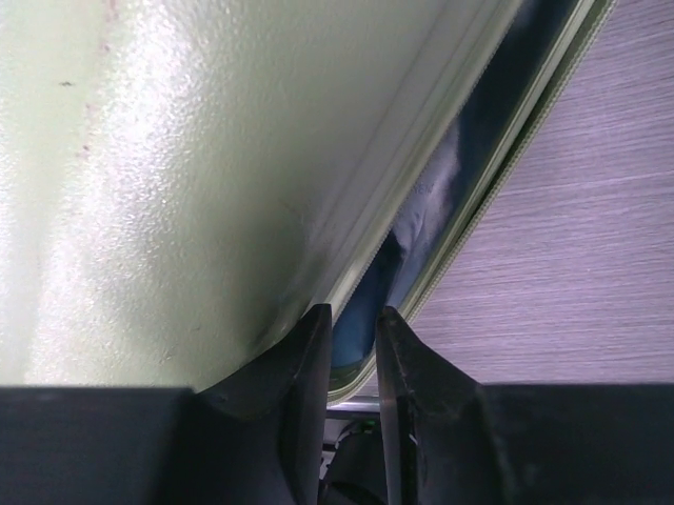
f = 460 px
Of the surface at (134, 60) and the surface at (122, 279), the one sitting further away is the surface at (122, 279).
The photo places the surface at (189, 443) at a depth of 4 cm.
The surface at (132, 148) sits 11 cm from the camera.
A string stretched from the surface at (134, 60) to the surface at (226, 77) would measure 2 cm.
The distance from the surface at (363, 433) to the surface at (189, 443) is 35 cm.
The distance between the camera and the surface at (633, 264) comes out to 26 cm.
